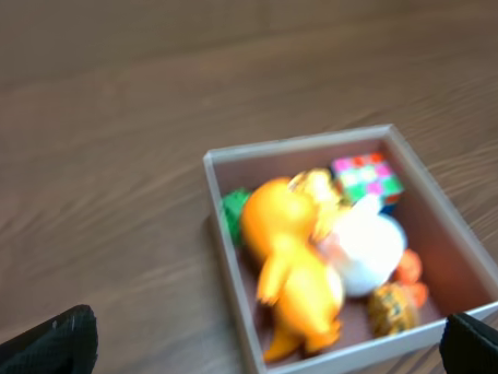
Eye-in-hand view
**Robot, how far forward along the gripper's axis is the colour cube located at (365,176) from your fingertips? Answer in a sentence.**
The along-axis distance from the fingertips to the colour cube located at (365,176) works out to 26.4 centimeters.

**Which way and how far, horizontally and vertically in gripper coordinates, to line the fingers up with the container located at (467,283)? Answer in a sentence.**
The alignment correction needed for the container located at (467,283) in the gripper frame is 16.4 centimeters right and 12.1 centimeters down.

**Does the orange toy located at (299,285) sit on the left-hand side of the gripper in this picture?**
No

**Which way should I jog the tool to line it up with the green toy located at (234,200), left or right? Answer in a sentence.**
To line up with the green toy located at (234,200), the gripper must shift left.

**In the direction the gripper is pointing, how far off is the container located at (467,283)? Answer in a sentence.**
The gripper's remaining advance to be level with the container located at (467,283) is 16.1 centimeters.

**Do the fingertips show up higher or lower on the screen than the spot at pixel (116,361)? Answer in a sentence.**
In the photo, the fingertips appear higher than the spot at pixel (116,361).

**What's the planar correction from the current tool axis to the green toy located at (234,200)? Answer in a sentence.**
The sideways and vertical offset from the gripper's axis to the green toy located at (234,200) is 3.5 centimeters left and 8.0 centimeters down.

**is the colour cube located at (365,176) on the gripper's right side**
Yes

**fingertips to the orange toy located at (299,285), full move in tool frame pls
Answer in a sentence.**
The hand-frame displacement from the fingertips to the orange toy located at (299,285) is 2.2 centimeters right, 10.6 centimeters down and 14.2 centimeters forward.

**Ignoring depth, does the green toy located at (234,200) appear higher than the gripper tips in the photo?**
Yes.

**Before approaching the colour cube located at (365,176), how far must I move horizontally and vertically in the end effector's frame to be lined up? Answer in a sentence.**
Aligning the claw with the colour cube located at (365,176) in the gripper's own frame takes 9.6 centimeters right and 6.8 centimeters down.

